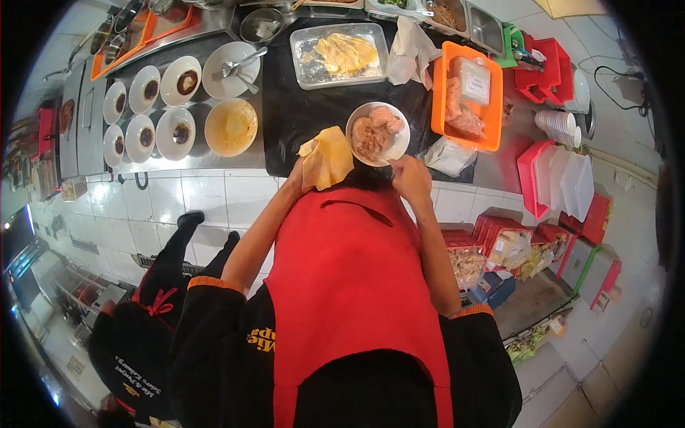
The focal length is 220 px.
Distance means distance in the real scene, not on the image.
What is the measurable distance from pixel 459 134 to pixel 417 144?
6.16 inches

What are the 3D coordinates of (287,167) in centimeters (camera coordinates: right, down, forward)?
(-14.4, -13.6, 60.3)

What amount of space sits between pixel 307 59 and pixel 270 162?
1.021ft

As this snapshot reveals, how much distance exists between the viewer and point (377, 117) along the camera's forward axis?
0.521m

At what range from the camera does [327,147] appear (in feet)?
1.673

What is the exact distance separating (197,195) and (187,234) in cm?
34.8

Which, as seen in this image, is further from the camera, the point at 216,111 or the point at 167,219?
the point at 167,219

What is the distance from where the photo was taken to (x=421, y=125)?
1.893 feet

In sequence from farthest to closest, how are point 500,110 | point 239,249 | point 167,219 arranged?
point 167,219 > point 500,110 > point 239,249

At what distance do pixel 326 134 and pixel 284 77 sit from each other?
21.4 cm

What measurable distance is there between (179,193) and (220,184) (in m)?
0.413

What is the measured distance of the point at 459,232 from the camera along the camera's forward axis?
1735mm

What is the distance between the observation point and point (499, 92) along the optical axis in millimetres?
460

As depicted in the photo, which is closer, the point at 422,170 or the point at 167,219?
the point at 422,170

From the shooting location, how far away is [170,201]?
4.659 ft

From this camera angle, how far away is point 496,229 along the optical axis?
154.1cm

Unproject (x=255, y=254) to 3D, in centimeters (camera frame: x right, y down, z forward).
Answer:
(-17.8, 8.5, 44.5)

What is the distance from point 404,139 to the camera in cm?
54.8

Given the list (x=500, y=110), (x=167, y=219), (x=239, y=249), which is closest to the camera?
(x=239, y=249)

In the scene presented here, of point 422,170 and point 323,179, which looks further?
point 323,179

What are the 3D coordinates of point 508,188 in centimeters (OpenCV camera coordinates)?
(68.1, -10.7, 68.1)

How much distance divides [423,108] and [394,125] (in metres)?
0.129

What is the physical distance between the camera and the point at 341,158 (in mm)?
530
